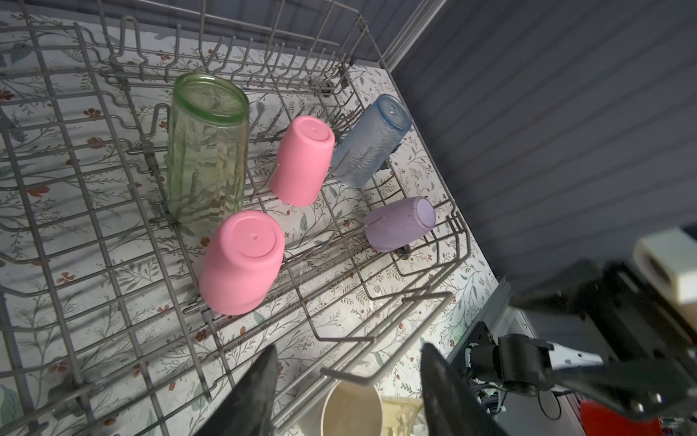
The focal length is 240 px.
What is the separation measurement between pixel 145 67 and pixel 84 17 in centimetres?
9.0

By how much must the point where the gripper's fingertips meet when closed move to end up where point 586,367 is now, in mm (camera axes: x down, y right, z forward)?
(63, 195, 105)

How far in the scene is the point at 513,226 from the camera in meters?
0.676

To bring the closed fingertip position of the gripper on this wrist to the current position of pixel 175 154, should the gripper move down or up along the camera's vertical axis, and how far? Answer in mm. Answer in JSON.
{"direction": "up", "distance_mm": 107}

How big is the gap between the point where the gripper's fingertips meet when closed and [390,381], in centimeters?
38.2

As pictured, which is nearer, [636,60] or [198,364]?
[198,364]

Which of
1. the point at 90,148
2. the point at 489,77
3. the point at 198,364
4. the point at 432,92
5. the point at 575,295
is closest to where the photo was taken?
the point at 575,295

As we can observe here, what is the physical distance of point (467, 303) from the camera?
1.940 feet

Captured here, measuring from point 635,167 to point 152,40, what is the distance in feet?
3.001

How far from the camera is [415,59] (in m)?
0.757

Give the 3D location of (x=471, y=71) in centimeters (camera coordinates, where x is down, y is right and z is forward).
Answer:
(-36.7, 32.8, 65.4)

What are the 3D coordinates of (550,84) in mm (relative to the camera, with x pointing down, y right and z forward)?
(-282, 453, 547)

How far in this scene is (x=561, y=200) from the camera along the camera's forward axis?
0.585 meters

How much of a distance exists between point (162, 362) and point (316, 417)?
0.178 meters

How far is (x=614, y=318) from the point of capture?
0.215 meters

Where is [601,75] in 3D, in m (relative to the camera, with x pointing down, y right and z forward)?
(-0.268, 0.508, 0.490)

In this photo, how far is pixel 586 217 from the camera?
1.842 ft

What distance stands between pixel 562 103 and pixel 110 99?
830 mm

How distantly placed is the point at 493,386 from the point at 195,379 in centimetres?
52.8

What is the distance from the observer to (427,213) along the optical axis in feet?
1.244

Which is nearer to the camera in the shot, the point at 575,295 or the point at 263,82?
the point at 575,295

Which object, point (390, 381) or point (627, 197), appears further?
point (627, 197)

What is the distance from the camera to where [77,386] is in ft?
0.707

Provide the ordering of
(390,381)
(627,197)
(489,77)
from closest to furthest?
(390,381), (627,197), (489,77)

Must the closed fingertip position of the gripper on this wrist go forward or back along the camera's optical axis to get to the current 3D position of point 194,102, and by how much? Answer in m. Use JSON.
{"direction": "forward", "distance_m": 0.109}

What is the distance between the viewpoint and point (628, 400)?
0.190m

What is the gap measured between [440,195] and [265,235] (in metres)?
0.585
